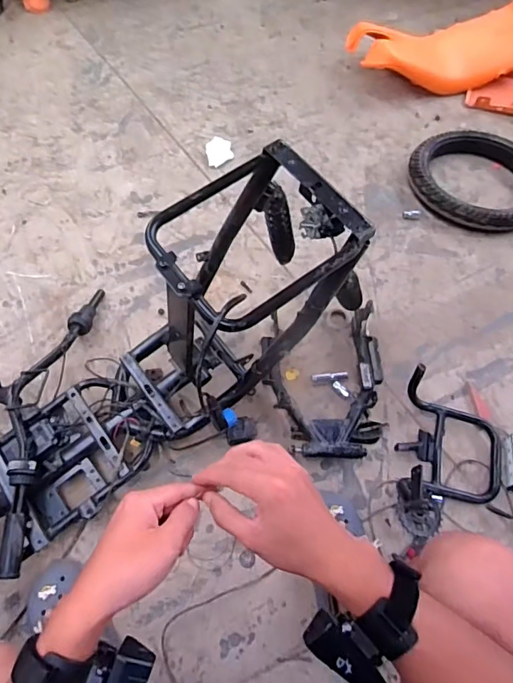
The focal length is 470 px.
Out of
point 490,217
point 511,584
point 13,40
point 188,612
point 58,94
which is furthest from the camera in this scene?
point 13,40

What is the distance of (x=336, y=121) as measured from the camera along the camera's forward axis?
1.481 m

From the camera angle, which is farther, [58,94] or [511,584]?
[58,94]

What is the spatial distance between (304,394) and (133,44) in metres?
1.468

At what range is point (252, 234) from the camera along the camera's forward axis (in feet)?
4.075

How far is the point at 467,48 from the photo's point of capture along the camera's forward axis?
5.260 feet

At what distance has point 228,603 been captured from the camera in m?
0.812

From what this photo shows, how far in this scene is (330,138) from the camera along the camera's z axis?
4.727 ft

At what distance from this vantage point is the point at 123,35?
1.682 m

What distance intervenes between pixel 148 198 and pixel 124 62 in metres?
0.690

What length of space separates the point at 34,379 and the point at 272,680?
68.7cm

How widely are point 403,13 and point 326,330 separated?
157.8cm

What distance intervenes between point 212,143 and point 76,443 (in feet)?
3.163

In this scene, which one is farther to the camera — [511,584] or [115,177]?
[115,177]

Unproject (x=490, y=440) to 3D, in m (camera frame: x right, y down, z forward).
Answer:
(0.459, 0.195, 0.996)

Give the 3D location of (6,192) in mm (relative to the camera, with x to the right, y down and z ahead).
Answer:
(-702, -416, 1252)

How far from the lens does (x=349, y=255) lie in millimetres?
657

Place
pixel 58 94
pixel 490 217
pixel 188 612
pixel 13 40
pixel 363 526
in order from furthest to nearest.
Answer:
pixel 13 40, pixel 58 94, pixel 490 217, pixel 363 526, pixel 188 612

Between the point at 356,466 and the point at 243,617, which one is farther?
the point at 356,466

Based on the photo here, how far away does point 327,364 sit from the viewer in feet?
3.483

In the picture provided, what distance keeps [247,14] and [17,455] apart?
70.70 inches

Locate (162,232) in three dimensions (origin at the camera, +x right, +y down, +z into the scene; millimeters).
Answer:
(-254, -289, 1217)

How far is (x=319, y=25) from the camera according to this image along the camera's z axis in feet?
5.956
